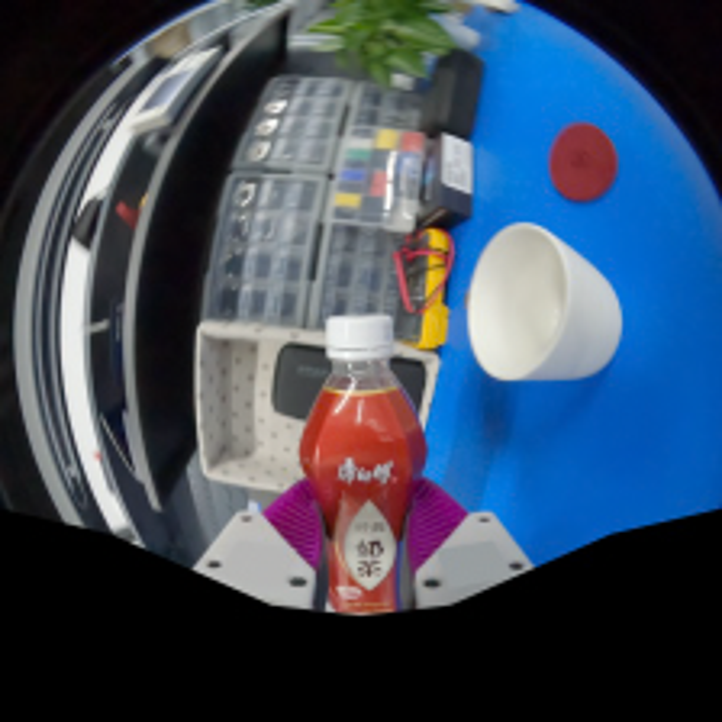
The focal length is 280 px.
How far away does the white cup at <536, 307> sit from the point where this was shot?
approx. 168 mm

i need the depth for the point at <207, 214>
approx. 459 mm

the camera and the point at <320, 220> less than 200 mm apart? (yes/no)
no

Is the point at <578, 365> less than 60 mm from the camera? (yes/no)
no

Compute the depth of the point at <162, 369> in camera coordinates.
approx. 385 mm

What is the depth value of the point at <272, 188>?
approx. 395 mm

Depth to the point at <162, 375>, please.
approx. 387 mm

